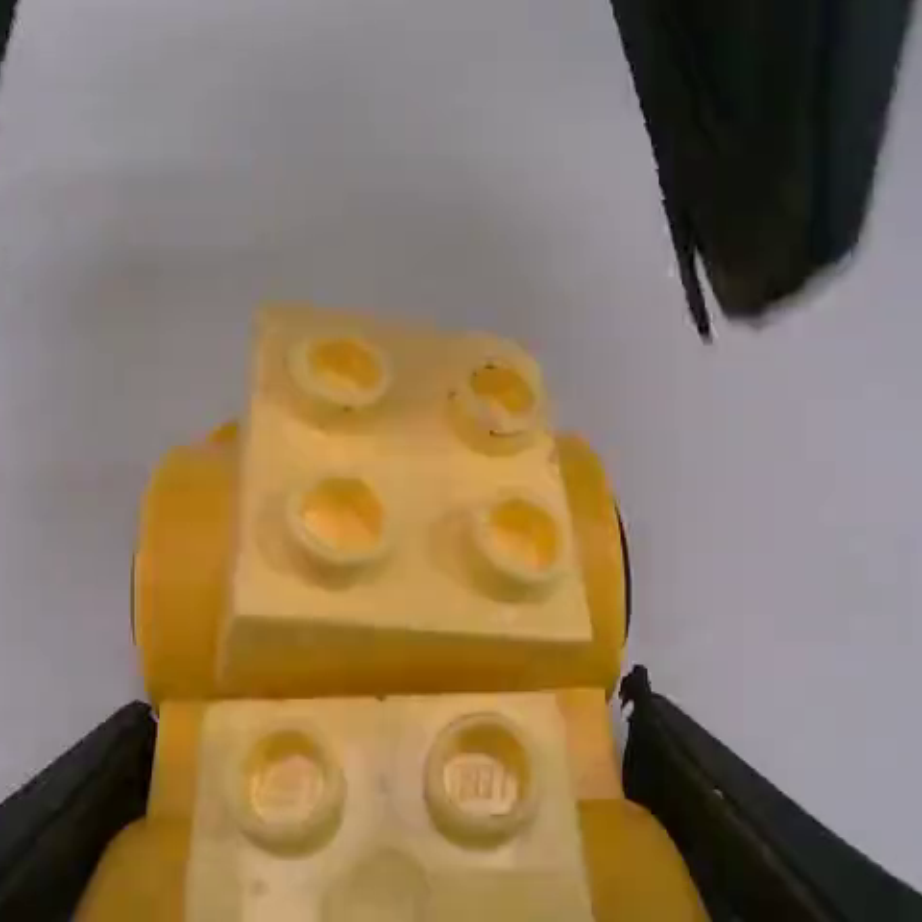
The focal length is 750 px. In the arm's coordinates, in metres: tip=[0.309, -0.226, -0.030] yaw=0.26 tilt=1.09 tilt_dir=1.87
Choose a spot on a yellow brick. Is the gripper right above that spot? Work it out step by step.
Yellow brick: pixel (406, 552)
Spot straight below the gripper: (394, 740)
Offset right in the image ≈ 0.004 m
Offset up in the image ≈ 0.004 m
Image right, in the arm's axes = (cos(yaw), sin(yaw)) = (cos(0.26), sin(0.26)) = (0.966, 0.257)
Image up, in the arm's axes = (-sin(yaw), cos(yaw)) = (-0.257, 0.966)
Move = offset right × image right + offset up × image up = 0.004 × (0.966, 0.257) + 0.004 × (-0.257, 0.966) = (0.003, 0.005) m
Target = tip + move = (0.309, -0.226) + (0.003, 0.005) = (0.312, -0.221) m
Distance to move = √(0.003² + 0.005²) = 0.006 m
Lined up (within 0.02 m)? 0.006 < 0.02, so yes
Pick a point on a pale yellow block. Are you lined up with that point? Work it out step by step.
Pale yellow block: pixel (346, 807)
Spot straight below the gripper: (394, 740)
Offset right in the image ≈ -0.001 m
Offset up in the image ≈ -0.015 m
Image right, in the arm's axes = (cos(yaw), sin(yaw)) = (cos(0.26), sin(0.26)) = (0.966, 0.257)
Image up, in the arm's axes = (-sin(yaw), cos(yaw)) = (-0.257, 0.966)
Move = offset right × image right + offset up × image up = -0.001 × (0.966, 0.257) + (-0.015) × (-0.257, 0.966) = (0.003, -0.015) m
Target = tip + move = (0.309, -0.226) + (0.003, -0.015) = (0.312, -0.241) m
Distance to move = √(0.003² + (-0.015)²) = 0.015 m
Lined up (within 0.02 m)? 0.015 < 0.02, so yes
